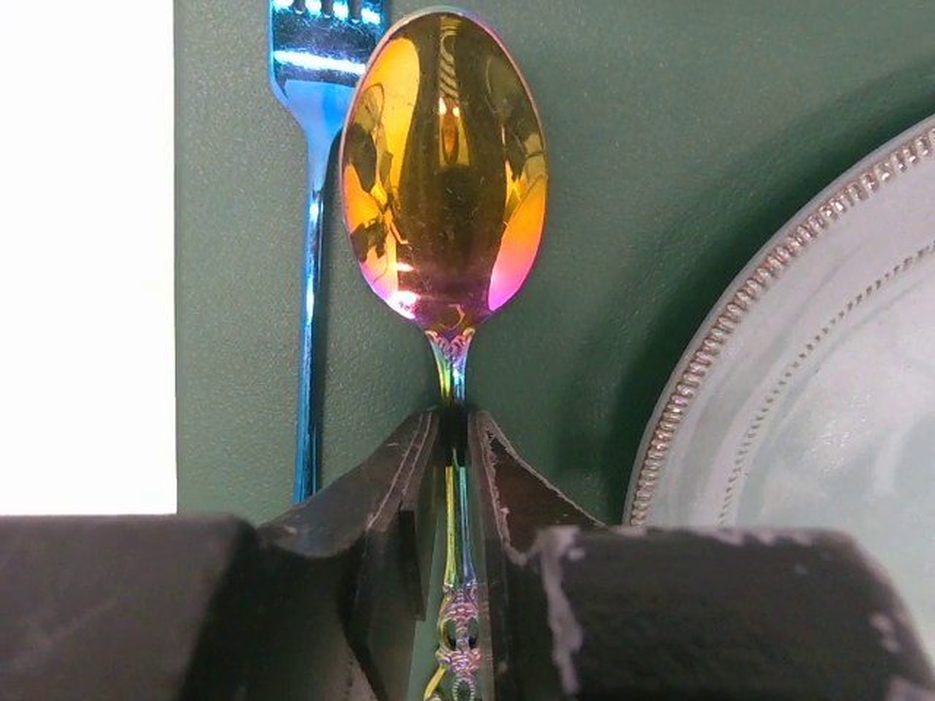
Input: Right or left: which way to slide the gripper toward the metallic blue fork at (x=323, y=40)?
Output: left
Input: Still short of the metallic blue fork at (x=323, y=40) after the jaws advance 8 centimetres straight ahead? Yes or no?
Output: no
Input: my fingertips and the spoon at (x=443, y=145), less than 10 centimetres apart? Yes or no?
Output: yes
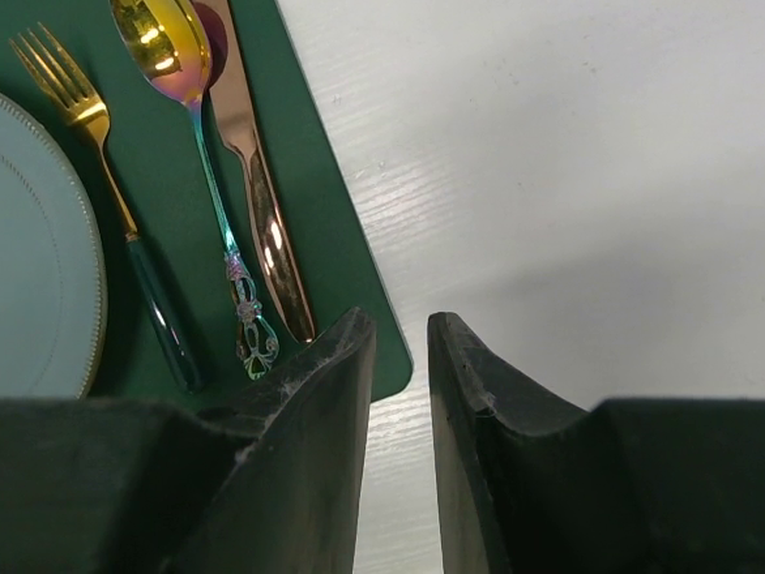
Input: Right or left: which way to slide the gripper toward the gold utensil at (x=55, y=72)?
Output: left
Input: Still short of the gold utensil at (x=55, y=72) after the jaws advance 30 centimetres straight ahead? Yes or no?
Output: no
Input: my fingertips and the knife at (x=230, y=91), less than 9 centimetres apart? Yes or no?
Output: no
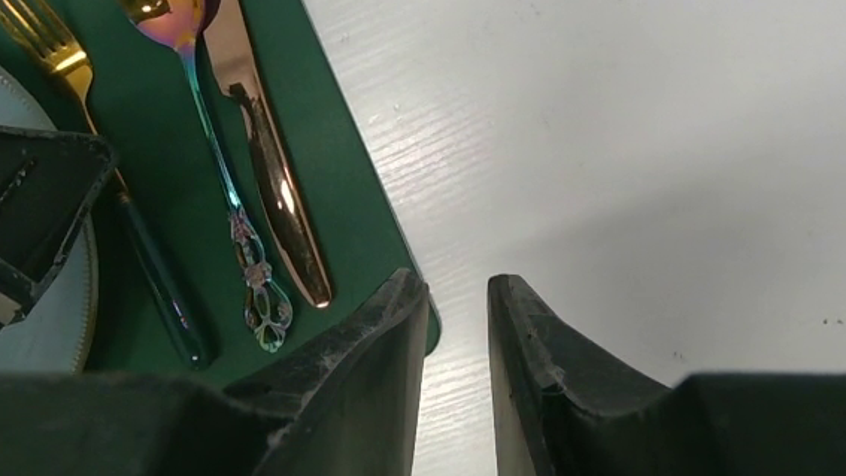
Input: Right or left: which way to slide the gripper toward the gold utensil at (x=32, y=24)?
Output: left
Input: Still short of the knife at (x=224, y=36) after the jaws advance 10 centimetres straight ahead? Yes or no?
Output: yes
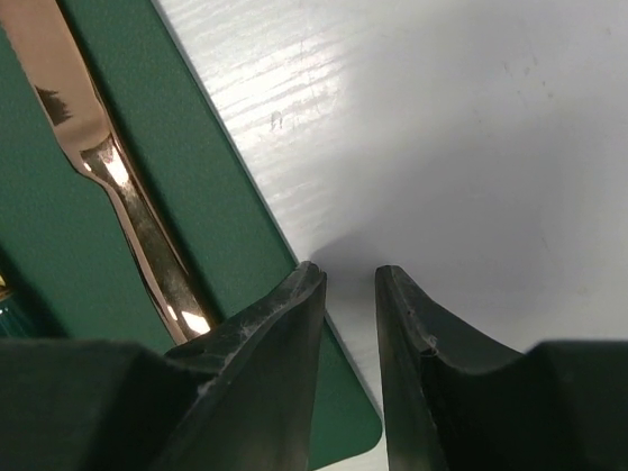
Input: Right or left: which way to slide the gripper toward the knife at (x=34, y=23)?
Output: left
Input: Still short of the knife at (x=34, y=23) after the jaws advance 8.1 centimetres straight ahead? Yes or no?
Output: no
